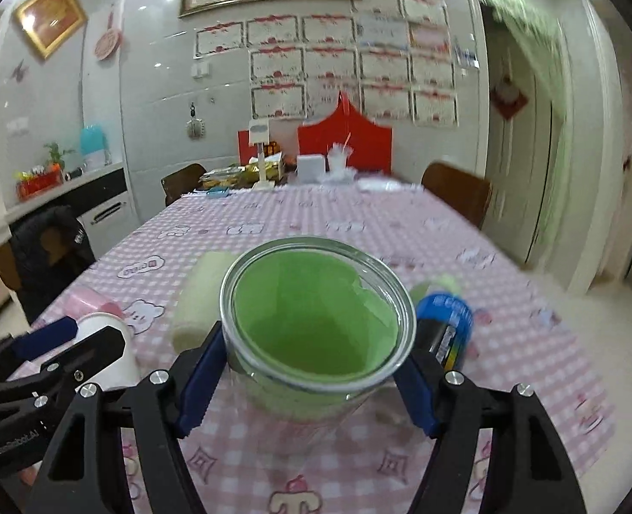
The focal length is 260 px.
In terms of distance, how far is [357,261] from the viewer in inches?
4.50

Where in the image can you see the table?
(522,364)

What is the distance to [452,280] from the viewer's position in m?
0.264

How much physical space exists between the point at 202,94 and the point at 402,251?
1.287m

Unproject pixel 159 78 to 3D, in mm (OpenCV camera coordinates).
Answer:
(-850, -991, 1019)

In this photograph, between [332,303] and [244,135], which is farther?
[244,135]

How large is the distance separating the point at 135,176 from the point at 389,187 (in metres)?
1.429

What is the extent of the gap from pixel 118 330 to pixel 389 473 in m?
0.201

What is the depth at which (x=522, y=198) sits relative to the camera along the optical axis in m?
1.667

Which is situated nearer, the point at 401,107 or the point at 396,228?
the point at 396,228

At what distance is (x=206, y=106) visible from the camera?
113.3 centimetres

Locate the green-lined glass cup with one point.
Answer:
(318,316)

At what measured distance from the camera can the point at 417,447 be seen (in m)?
0.156

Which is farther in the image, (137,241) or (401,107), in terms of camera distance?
(401,107)

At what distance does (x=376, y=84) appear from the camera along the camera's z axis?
110.0 cm

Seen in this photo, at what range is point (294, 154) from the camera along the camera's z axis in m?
1.273

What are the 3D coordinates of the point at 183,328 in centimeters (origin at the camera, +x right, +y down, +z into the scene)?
(-11.1, 6.1, 19.7)

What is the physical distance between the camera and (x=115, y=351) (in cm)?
10.3

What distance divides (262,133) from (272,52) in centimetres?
66.6
